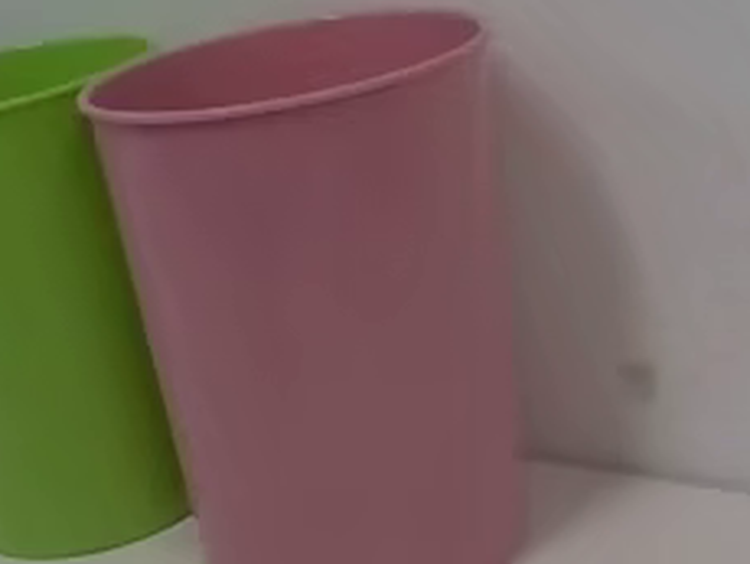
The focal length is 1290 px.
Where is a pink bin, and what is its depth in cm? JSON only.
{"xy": [324, 278], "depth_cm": 46.4}
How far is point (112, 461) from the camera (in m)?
0.607
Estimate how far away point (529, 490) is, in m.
0.601
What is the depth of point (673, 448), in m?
0.585
